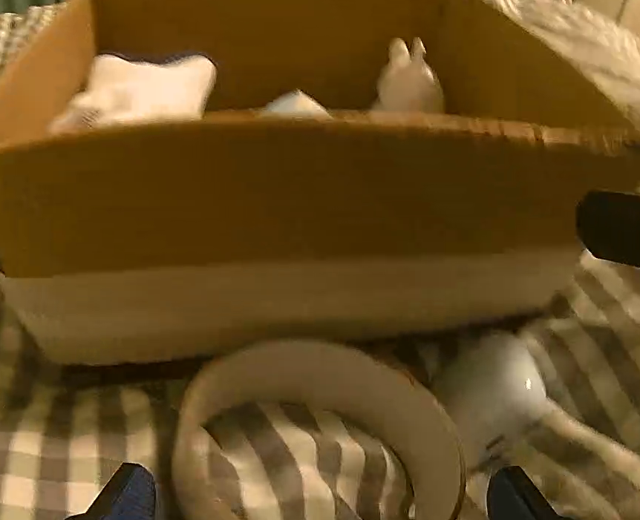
quick q: the point at (419, 353) farther from cam than the point at (29, 205)?
Answer:
Yes.
How far do you reckon the point at (343, 302) is from the point at (628, 108) (centimeters)?
Answer:
23 centimeters.
How much distance separates the camera from the point at (343, 302) (centimeters)?
Answer:
14 centimeters.
What distance is the point at (589, 44) from the camera at (centimeters)?
Answer:
34 centimeters.
I'd like to know which is nearer the camera: the point at (508, 467) or the point at (289, 90).
Answer:
The point at (508, 467).
Does the point at (628, 108) lie beyond 10 centimeters of the camera?
Answer:
Yes.
What's the straight distance from the point at (29, 205) over to the point at (289, 90) (centimeters)?
Answer:
21 centimeters.
